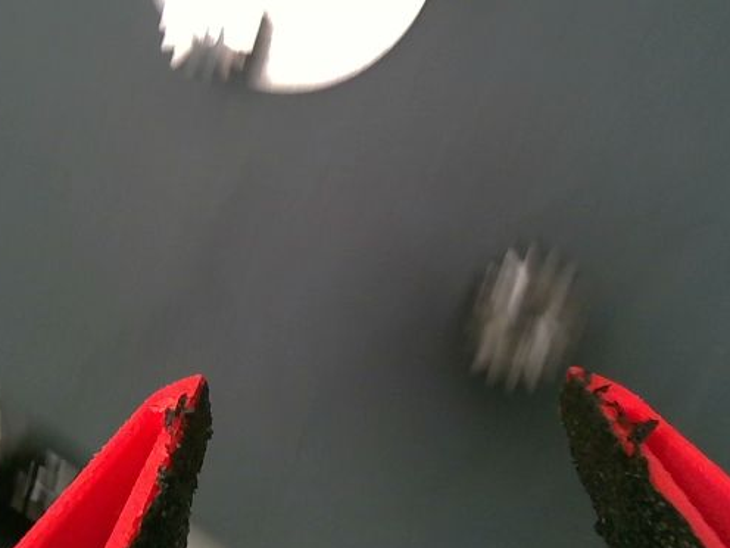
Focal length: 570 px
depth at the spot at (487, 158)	25.2 centimeters.
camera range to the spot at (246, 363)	26.4 centimeters.
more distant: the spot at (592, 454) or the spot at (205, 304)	The spot at (205, 304).
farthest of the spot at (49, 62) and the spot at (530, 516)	The spot at (530, 516).
